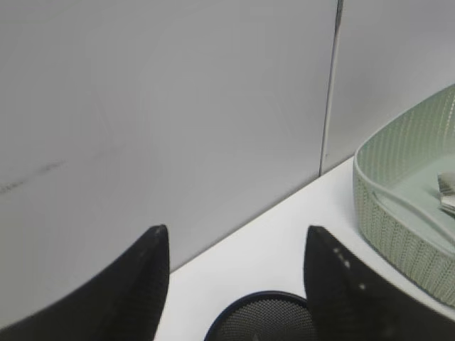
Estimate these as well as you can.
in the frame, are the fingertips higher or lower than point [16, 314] The fingertips are higher in the frame.
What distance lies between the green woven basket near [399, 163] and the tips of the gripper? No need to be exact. The distance from the fingertips to the green woven basket is 32 centimeters.
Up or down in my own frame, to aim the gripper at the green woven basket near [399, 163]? In the end effector's frame, the vertical direction toward the green woven basket near [399, 163] is down.
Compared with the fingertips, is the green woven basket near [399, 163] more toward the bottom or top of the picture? The green woven basket near [399, 163] is nearer the top of the picture than the fingertips.
